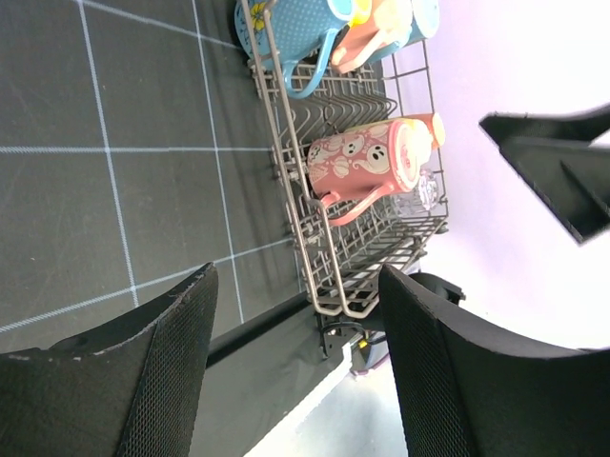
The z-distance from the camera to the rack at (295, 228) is 0.38 m.
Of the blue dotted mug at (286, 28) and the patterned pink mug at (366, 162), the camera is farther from the patterned pink mug.
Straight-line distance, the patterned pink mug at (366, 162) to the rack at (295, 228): 0.12 m.
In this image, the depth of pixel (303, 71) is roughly 0.49 m.
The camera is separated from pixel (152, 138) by 0.31 m.
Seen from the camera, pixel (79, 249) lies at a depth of 0.26 m.
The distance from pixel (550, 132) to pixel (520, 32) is 0.43 m.
